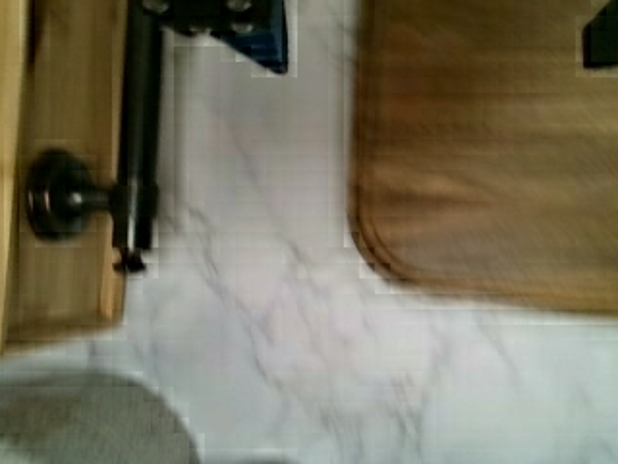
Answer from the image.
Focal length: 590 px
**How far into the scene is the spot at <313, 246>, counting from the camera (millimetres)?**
394 mm or so.

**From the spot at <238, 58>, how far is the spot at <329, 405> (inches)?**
Approximately 9.4 in.

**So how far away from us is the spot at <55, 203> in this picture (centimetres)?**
Close to 31.2 cm.

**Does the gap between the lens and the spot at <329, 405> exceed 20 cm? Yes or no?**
Yes.

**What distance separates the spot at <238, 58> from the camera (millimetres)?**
Close to 408 mm.

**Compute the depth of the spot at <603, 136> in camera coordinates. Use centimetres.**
Around 35.2 cm.

